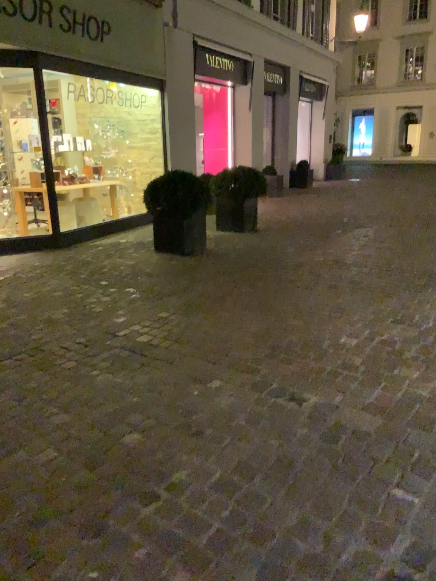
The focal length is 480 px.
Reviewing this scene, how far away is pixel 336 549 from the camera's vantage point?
1663mm

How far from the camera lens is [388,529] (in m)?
1.74

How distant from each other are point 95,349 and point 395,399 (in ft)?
6.45

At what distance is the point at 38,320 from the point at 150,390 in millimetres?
1629

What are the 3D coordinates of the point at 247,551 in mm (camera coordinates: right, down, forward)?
(104, 915, 1650)

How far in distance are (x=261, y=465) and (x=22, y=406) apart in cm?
138

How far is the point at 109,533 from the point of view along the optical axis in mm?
1736

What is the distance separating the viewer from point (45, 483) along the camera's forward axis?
6.59ft

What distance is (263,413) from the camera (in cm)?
250

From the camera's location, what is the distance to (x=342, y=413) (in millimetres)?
2492

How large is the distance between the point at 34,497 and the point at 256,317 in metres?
2.26

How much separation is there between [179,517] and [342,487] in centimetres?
67

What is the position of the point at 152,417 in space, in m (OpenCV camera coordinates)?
(-0.33, 0.69, 2.48)

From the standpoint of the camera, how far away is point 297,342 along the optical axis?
11.0ft

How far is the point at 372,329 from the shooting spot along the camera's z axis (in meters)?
3.56

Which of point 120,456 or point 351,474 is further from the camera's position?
point 120,456

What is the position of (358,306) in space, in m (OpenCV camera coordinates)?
(1.19, 0.19, 4.04)

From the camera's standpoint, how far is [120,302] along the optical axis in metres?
4.35

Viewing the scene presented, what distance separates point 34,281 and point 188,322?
2.06 meters
